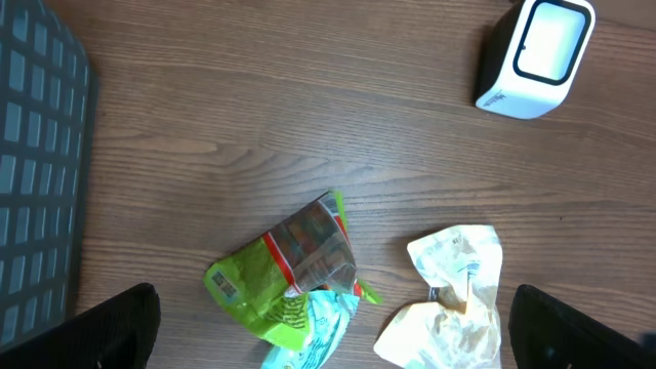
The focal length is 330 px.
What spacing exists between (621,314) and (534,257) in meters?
0.15

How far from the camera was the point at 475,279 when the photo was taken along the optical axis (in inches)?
15.08

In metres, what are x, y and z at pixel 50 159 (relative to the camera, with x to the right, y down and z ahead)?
(-0.238, -0.023, 0.281)

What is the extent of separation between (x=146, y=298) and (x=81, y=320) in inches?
0.75

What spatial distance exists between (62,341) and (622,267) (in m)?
0.60

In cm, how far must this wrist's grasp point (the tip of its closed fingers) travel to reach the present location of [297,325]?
25.5

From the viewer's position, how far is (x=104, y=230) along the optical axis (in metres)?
0.36

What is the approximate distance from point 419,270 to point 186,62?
356mm

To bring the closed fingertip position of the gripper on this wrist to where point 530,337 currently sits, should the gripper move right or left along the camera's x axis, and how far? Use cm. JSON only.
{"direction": "right", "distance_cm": 5.1}

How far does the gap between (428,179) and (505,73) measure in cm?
14.8

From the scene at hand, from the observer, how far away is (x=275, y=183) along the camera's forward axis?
15.46 inches

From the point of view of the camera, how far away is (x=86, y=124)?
34.8 centimetres

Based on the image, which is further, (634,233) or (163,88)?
(634,233)

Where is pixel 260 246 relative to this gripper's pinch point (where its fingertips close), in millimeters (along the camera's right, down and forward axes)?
(-74, 33, 270)

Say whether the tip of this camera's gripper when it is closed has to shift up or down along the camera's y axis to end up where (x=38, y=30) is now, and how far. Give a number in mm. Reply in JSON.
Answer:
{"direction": "up", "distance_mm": 156}

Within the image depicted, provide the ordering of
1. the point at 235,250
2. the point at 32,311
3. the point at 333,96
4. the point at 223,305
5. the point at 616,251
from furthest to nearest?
the point at 616,251, the point at 333,96, the point at 235,250, the point at 223,305, the point at 32,311

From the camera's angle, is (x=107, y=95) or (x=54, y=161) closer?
(x=54, y=161)

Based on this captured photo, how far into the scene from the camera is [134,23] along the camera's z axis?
38.3cm

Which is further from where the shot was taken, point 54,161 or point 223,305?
point 223,305

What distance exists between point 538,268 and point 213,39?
1.641 feet

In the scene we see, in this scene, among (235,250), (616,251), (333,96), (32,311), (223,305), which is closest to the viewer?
(32,311)

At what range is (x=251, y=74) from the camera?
398 millimetres

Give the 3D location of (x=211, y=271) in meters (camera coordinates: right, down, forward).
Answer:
(-0.130, 0.094, 0.366)

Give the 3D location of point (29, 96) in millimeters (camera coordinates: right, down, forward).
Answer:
(-228, -68, 250)

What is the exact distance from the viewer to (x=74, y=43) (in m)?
0.32

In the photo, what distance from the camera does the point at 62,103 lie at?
29.6 centimetres

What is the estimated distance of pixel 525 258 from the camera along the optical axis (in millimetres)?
430
